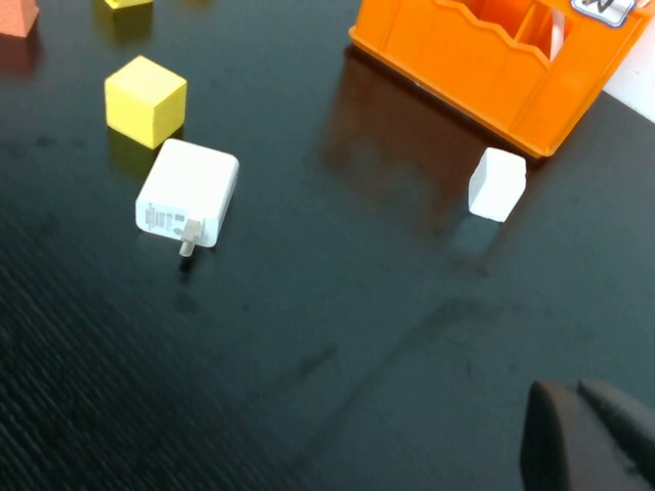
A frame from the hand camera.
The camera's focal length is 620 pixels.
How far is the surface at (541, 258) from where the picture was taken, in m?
Around 0.408 meters.
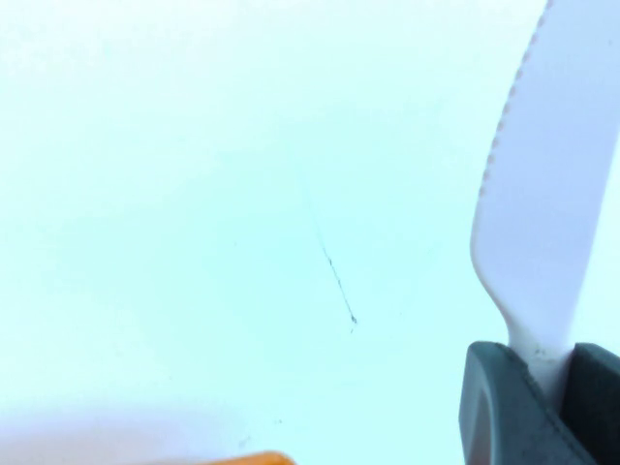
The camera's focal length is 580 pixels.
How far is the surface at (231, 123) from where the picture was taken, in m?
Around 0.232 meters.
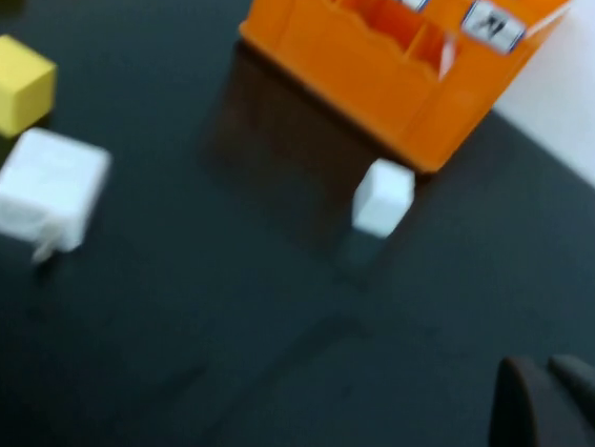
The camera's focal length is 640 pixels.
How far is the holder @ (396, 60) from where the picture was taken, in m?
Around 0.450 meters.
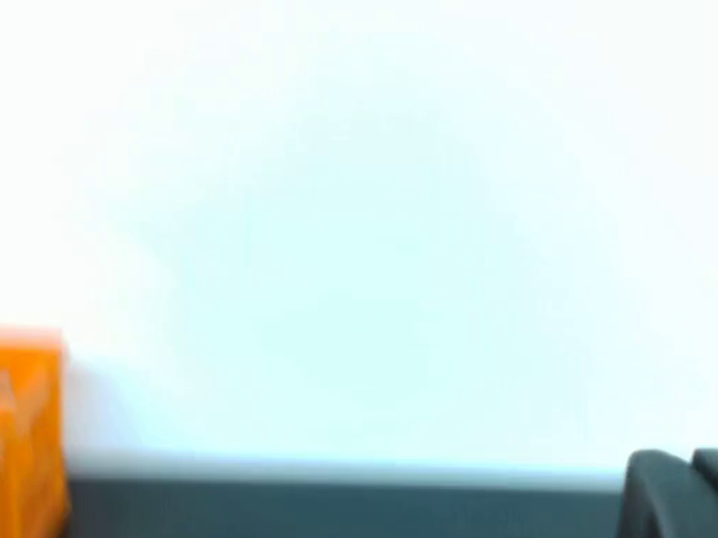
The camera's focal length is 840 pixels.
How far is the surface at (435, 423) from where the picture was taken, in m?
Around 0.610 meters.
